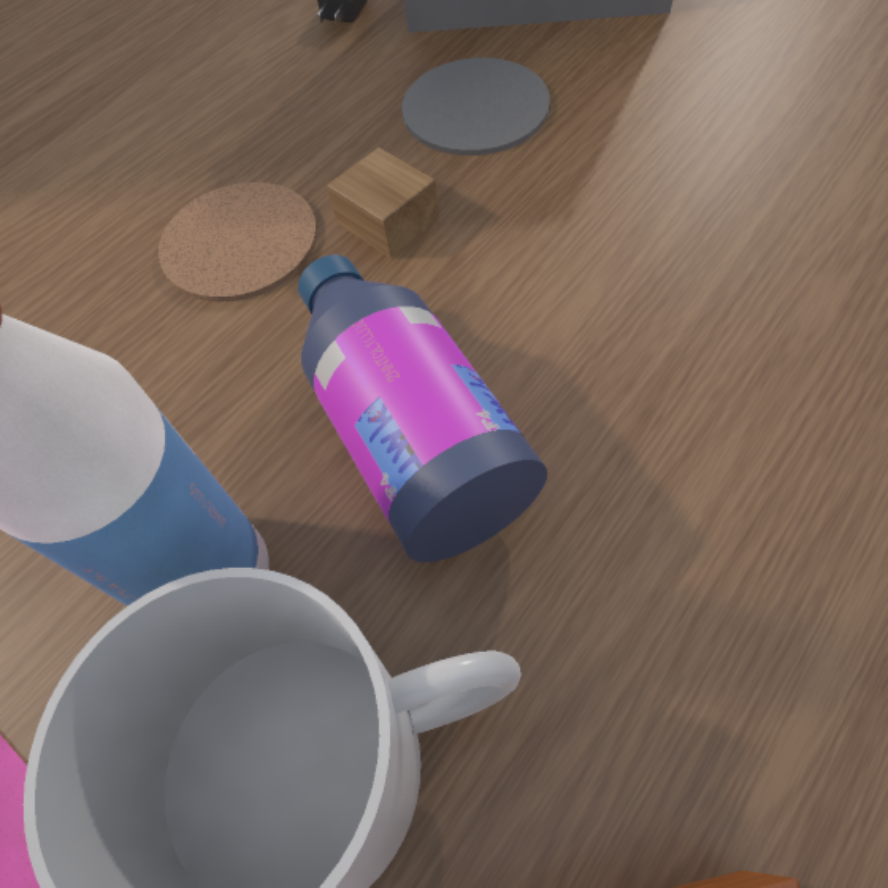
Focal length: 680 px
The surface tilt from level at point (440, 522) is 90 deg.
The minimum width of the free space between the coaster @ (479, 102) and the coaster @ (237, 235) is 84 mm.
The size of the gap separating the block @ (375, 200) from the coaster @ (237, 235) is 12 mm.
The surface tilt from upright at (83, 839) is 0 deg.
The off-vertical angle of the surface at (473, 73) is 90 deg.
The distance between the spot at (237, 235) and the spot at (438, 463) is 228 mm.
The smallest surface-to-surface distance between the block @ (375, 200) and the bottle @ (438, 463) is 39 mm.
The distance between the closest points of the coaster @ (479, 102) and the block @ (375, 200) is 42 mm.
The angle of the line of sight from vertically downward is 30 deg.
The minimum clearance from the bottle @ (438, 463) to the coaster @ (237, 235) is 46 mm.
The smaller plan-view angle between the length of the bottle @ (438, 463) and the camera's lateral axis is 61 deg.
